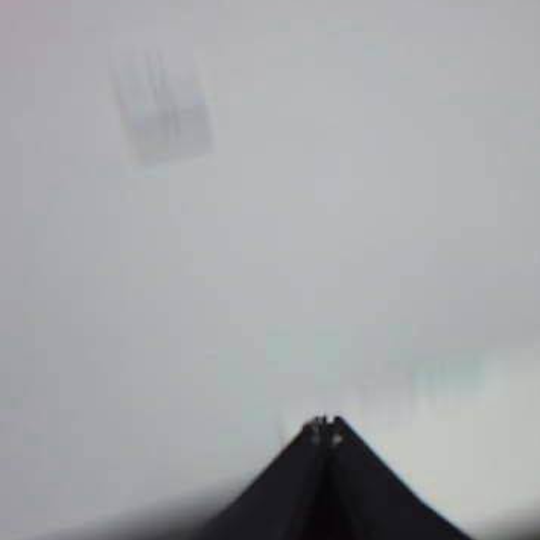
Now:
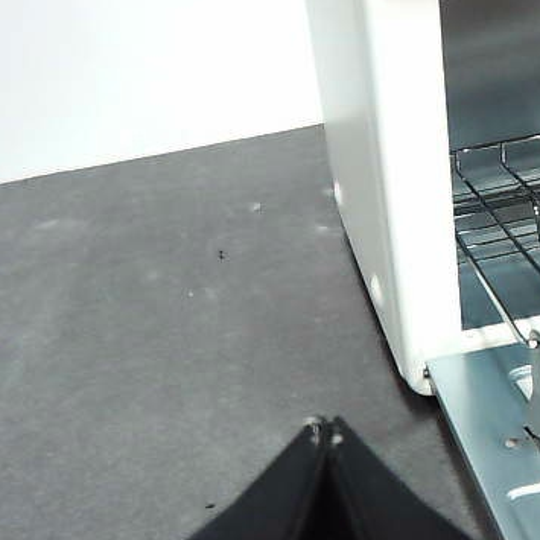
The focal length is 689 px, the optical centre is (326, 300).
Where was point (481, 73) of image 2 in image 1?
hidden
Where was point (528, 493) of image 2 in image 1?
out of view
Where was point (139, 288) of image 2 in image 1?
out of view
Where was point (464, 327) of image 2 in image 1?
out of view
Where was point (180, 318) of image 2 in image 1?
out of view
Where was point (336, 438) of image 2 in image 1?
on the gripper
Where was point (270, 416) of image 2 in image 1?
out of view
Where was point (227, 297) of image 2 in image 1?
out of view
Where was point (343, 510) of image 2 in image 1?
on the gripper
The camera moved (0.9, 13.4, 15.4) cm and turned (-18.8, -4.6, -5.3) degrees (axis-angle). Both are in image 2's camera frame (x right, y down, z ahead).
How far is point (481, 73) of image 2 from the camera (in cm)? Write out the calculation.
Same point in image 1: hidden, so can't triangulate
Depth by eye ≈ 43.6 cm
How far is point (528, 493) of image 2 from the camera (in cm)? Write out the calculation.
Same point in image 1: out of view, so can't triangulate
Depth by eye ≈ 22.0 cm
